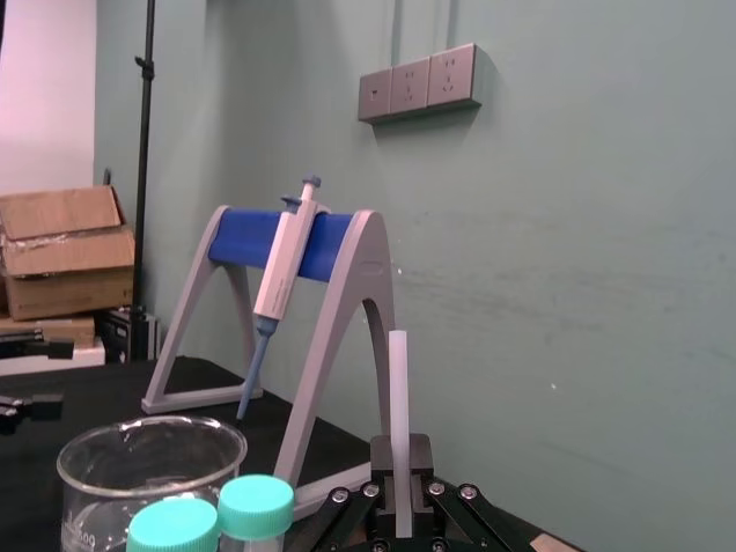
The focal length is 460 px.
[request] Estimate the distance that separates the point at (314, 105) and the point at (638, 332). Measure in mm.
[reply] approx. 827mm
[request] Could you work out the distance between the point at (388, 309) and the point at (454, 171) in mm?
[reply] approx. 426mm
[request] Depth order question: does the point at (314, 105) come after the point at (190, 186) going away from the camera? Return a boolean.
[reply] false
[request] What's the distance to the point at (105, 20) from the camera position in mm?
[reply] approx. 2283mm
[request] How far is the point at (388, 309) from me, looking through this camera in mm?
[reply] approx. 440mm
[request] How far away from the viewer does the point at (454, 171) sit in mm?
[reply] approx. 787mm
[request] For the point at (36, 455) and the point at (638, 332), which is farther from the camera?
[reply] the point at (638, 332)
